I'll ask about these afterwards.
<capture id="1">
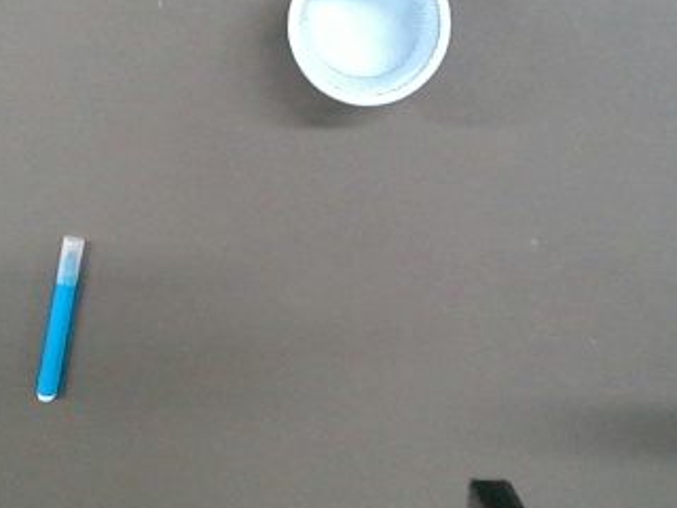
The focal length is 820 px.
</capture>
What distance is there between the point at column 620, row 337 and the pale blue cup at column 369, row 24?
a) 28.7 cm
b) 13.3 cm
a)
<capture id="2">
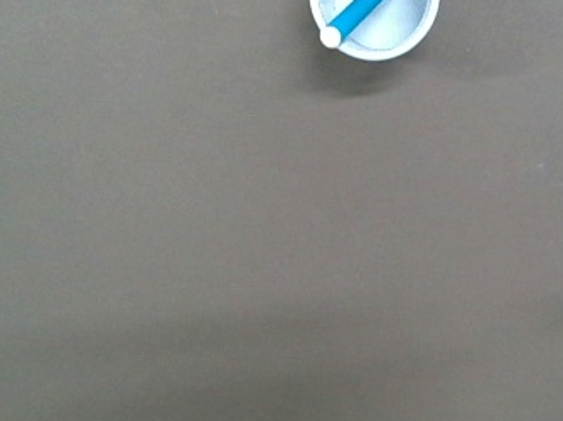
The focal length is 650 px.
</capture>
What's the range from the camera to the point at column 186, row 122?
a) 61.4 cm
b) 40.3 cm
a)
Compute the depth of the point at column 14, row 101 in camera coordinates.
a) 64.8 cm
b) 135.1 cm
a)
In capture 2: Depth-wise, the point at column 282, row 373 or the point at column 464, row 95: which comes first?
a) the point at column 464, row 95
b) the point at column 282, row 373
a)
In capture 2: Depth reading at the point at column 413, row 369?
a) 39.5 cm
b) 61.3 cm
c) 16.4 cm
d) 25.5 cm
b)
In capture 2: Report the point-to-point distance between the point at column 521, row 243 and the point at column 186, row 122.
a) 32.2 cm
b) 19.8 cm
a)
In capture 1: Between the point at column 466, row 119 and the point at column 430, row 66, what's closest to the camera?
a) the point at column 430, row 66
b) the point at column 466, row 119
a)
